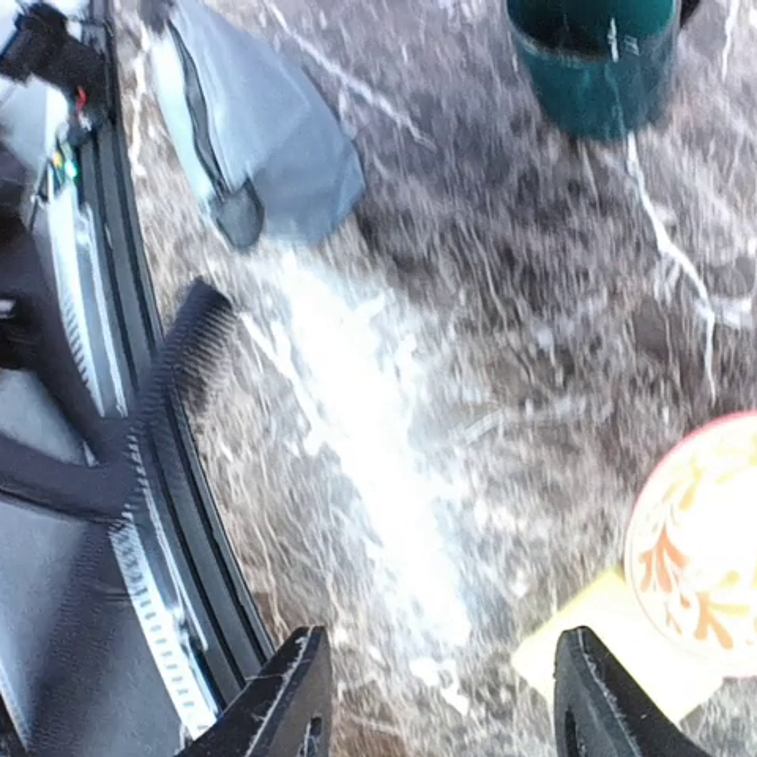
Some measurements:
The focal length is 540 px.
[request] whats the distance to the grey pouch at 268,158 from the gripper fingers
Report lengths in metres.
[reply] 0.250 m.
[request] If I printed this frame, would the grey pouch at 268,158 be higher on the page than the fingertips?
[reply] Yes.
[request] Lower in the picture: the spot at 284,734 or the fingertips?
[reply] The spot at 284,734.
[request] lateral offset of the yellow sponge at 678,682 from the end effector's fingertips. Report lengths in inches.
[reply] 4.6 in right.
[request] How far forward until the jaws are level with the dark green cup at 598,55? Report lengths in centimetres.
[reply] 18.1 cm.
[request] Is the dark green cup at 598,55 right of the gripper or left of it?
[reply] Right.
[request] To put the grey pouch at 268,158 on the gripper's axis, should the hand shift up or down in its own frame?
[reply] Up.
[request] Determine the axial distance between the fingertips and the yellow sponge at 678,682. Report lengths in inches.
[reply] 2.9 in.
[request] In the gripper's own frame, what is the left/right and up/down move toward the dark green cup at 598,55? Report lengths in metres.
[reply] 0.068 m right, 0.128 m up.
